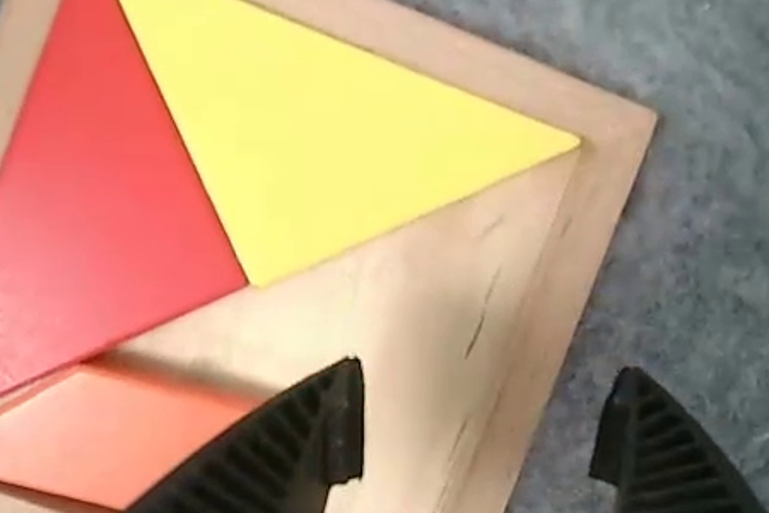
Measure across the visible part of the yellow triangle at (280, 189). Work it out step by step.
Physical size ≈ 4.9 cm
Edges: (246, 274), (341, 42)
Apparent size = sqrt((341 - 246)^2 + (274 - 42)^2) = 251 px
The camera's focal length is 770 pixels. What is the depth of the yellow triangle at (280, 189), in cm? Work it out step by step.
Distance = focal length * physical size / apparent size = 770 * 4.9 / 251 = 15.0 cm
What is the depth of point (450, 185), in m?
0.153
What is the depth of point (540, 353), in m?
0.157
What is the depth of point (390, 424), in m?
0.160
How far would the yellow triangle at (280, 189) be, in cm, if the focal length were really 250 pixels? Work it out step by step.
Distance = focal length * physical size / apparent size = 250 * 4.9 / 251 = 4.9 cm
